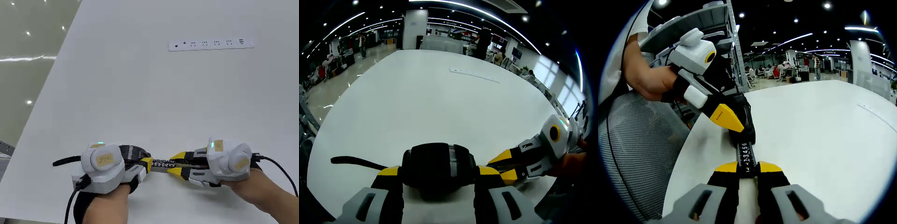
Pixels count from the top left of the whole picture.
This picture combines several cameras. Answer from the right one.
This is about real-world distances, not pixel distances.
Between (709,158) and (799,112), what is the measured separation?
0.803 feet

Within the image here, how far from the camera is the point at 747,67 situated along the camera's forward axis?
211.05 inches

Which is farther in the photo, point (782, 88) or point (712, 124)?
point (782, 88)

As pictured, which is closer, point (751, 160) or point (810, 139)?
point (751, 160)

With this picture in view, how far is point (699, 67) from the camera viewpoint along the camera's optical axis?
0.14m

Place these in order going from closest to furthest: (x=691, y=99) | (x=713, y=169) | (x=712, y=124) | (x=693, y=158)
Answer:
1. (x=691, y=99)
2. (x=713, y=169)
3. (x=693, y=158)
4. (x=712, y=124)

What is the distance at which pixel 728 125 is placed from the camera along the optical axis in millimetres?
133

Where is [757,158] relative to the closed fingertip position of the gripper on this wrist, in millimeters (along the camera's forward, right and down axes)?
(18, 8, 5)

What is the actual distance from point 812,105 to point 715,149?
0.30 metres

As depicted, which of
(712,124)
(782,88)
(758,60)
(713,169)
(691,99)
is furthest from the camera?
(758,60)

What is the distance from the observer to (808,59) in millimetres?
4711

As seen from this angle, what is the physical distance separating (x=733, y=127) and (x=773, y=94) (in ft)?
1.11

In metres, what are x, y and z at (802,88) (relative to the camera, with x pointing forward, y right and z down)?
(0.452, 0.281, -0.140)

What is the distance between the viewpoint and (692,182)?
0.11m

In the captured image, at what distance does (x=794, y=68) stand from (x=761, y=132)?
15.979 ft

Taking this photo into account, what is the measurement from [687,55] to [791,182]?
0.750 ft

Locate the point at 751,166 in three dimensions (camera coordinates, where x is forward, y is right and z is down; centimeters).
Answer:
(11.3, 0.3, 6.5)

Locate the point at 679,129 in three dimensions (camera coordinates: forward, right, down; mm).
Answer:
(231, -203, 39)

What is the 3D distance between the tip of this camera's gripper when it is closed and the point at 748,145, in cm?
3.4

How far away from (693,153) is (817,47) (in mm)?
7639

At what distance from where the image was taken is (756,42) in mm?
4521

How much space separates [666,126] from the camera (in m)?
0.19

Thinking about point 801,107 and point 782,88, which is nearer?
point 801,107

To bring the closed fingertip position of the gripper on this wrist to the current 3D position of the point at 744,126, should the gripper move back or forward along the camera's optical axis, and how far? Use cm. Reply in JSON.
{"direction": "forward", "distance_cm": 3.4}

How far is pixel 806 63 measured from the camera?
4784mm

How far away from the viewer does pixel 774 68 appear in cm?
474.3

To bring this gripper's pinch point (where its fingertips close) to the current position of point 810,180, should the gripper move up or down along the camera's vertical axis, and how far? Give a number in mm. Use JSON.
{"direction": "down", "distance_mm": 20}
